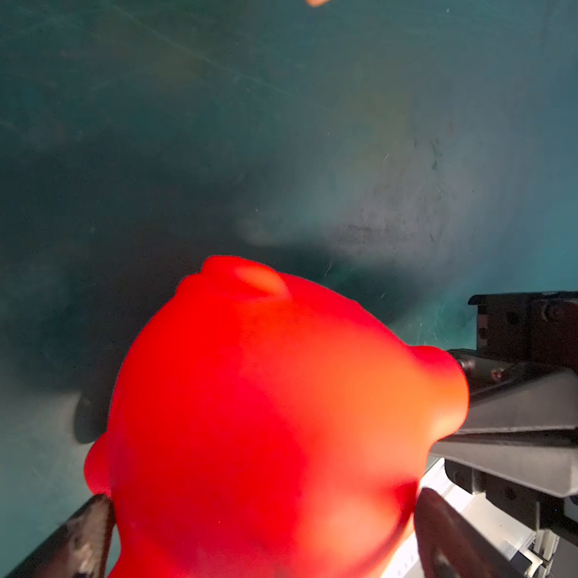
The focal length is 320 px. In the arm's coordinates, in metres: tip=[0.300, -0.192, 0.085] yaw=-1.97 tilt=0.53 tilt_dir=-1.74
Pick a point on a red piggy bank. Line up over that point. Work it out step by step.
Red piggy bank: pixel (282, 416)
Going straight down, the gripper lands at: (262, 482)
Gap right in the picture ≈ 0.003 m
Gap up in the picture ≈ 0.026 m
Picture right, in the arm's axes = (cos(yaw), sin(yaw)) = (cos(-1.97), sin(-1.97)) = (-0.389, -0.921)
Picture up, in the arm's axes = (-sin(yaw), cos(yaw)) = (0.921, -0.389)
Move = gap right * picture right + gap up * picture up = 0.003 * (-0.389, -0.921) + 0.026 * (0.921, -0.389) = (0.023, -0.013) m
New position = tip + move = (0.300, -0.192) + (0.023, -0.013) = (0.323, -0.205) m
Length of the move = sqrt(0.023^2 + (-0.013)^2) = 0.026 m
Lined up to begin with (within 0.02 m)? 0.026 >= 0.02, so no
